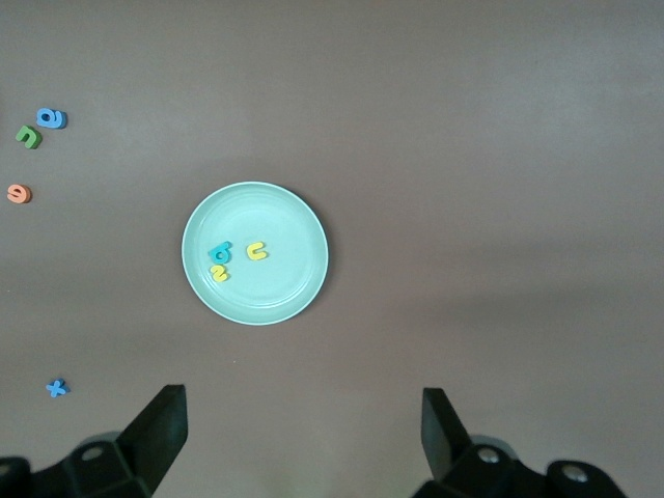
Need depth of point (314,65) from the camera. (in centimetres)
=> about 52 cm
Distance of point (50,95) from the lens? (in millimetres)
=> about 531 mm
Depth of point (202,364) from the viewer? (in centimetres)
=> about 61 cm
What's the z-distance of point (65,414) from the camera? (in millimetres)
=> about 628 mm
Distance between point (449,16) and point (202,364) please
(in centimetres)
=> about 59 cm
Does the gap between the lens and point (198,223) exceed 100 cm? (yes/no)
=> no
